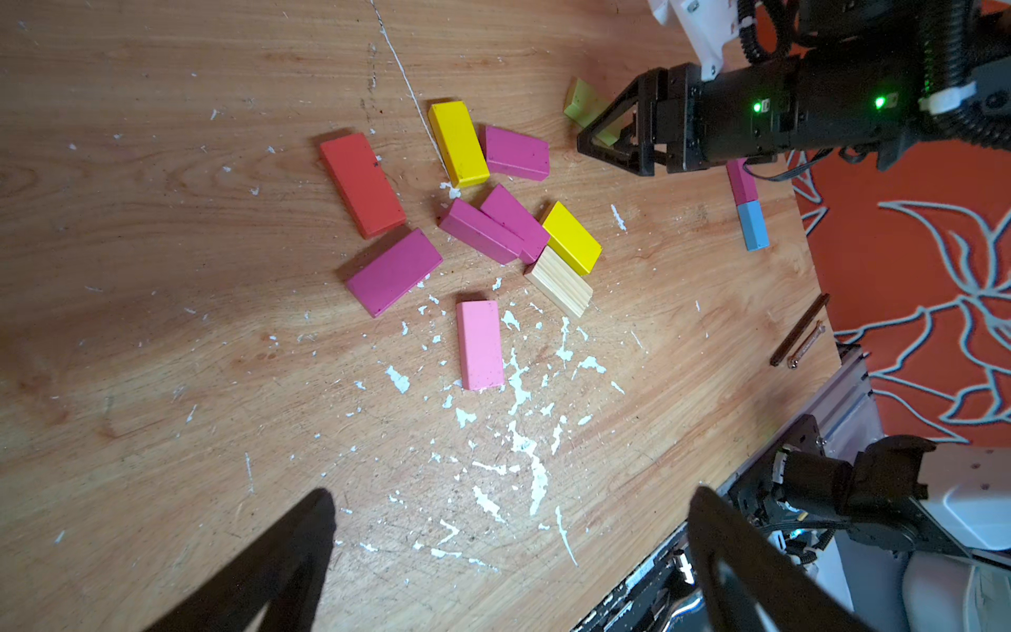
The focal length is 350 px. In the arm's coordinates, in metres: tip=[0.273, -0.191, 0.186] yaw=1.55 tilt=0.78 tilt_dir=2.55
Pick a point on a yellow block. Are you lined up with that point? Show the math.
Yellow block: pixel (459, 144)
Where the gripper would land if lowered vertically: (395, 424)
Error right in the picture: about 0.034 m
Error up in the picture: about 0.192 m
Picture right, in the arm's axes = (cos(yaw), sin(yaw)) = (cos(1.55), sin(1.55)) = (0.021, 1.000)
Picture up, in the arm's axes = (-sin(yaw), cos(yaw)) = (-1.000, 0.021)
Move = error right * picture right + error up * picture up = 0.034 * (0.021, 1.000) + 0.192 * (-1.000, 0.021) = (-0.191, 0.038) m
Target = tip + move = (0.273, -0.191) + (-0.191, 0.038) = (0.082, -0.153) m
Distance to move = sqrt((-0.191)^2 + 0.038^2) = 0.195 m
Lined up (within 0.02 m)? 0.195 >= 0.02, so no
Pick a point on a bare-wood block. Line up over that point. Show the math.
Bare-wood block: pixel (558, 280)
Where the gripper would land if lowered vertically: (395, 424)
Error right in the picture: about 0.123 m
Error up in the picture: about 0.103 m
Picture right, in the arm's axes = (cos(yaw), sin(yaw)) = (cos(1.55), sin(1.55)) = (0.021, 1.000)
Picture up, in the arm's axes = (-sin(yaw), cos(yaw)) = (-1.000, 0.021)
Move = error right * picture right + error up * picture up = 0.123 * (0.021, 1.000) + 0.103 * (-1.000, 0.021) = (-0.100, 0.125) m
Target = tip + move = (0.273, -0.191) + (-0.100, 0.125) = (0.173, -0.066) m
Distance to move = sqrt((-0.100)^2 + 0.125^2) = 0.160 m
Already lined up (within 0.02 m)? 0.160 >= 0.02, so no
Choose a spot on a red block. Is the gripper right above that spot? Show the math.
Red block: pixel (362, 185)
Where the gripper would land if lowered vertically: (395, 424)
Error right in the picture: about -0.031 m
Error up in the picture: about 0.145 m
Picture right, in the arm's axes = (cos(yaw), sin(yaw)) = (cos(1.55), sin(1.55)) = (0.021, 1.000)
Picture up, in the arm's axes = (-sin(yaw), cos(yaw)) = (-1.000, 0.021)
Move = error right * picture right + error up * picture up = -0.031 * (0.021, 1.000) + 0.145 * (-1.000, 0.021) = (-0.146, -0.028) m
Target = tip + move = (0.273, -0.191) + (-0.146, -0.028) = (0.127, -0.219) m
Distance to move = sqrt((-0.146)^2 + (-0.028)^2) = 0.149 m
Lined up (within 0.02 m)? 0.149 >= 0.02, so no
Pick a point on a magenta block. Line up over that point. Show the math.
Magenta block: pixel (516, 153)
Where the gripper would land if lowered vertically: (395, 424)
Error right in the picture: about 0.083 m
Error up in the picture: about 0.197 m
Picture right, in the arm's axes = (cos(yaw), sin(yaw)) = (cos(1.55), sin(1.55)) = (0.021, 1.000)
Picture up, in the arm's axes = (-sin(yaw), cos(yaw)) = (-1.000, 0.021)
Move = error right * picture right + error up * picture up = 0.083 * (0.021, 1.000) + 0.197 * (-1.000, 0.021) = (-0.195, 0.087) m
Target = tip + move = (0.273, -0.191) + (-0.195, 0.087) = (0.078, -0.104) m
Distance to move = sqrt((-0.195)^2 + 0.087^2) = 0.214 m
Already lined up (within 0.02 m)? 0.214 >= 0.02, so no
